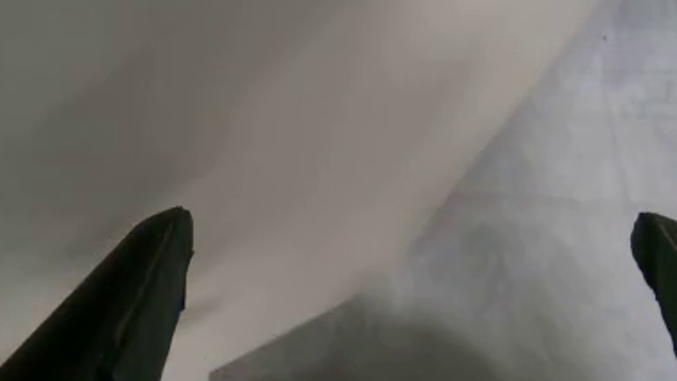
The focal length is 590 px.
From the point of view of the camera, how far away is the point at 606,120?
654mm

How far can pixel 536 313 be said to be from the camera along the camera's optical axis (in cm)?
67.7

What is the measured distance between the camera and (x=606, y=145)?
0.653 meters

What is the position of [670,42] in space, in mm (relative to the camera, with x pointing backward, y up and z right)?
(-638, 163, 364)

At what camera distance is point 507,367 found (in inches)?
27.08

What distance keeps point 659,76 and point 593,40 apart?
82mm

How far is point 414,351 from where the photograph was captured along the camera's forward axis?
0.722 metres

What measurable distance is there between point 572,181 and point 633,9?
0.652 feet

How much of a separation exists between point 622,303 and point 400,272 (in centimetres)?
26.2

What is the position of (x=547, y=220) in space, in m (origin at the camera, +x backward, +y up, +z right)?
(-0.671, -0.036, 0.243)

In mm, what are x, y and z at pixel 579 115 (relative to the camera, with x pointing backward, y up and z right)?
(-661, 85, 273)

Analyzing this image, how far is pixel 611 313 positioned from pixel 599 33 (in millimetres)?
320

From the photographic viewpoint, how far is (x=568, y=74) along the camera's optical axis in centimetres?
66.6

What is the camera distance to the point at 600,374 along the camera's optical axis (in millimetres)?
657

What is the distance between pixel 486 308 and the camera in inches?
27.33

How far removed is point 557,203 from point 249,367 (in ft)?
1.493

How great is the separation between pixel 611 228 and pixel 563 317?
118mm

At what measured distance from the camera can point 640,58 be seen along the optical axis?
0.646 meters
